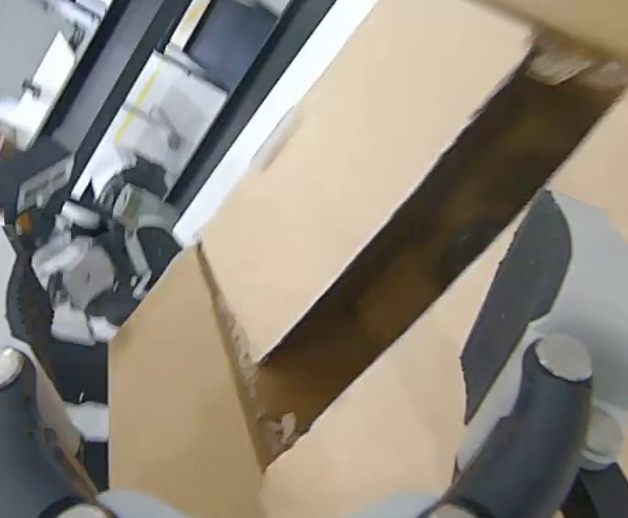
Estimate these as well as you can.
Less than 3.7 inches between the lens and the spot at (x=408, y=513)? Yes
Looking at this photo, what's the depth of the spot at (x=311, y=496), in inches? 9 inches
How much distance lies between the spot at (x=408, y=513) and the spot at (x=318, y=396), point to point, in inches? 10 inches
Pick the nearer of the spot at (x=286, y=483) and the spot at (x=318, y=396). The spot at (x=286, y=483)
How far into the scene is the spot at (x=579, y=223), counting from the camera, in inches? 3 inches
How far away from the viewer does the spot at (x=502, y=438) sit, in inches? 3 inches
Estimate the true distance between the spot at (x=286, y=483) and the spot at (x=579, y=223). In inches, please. 8 inches
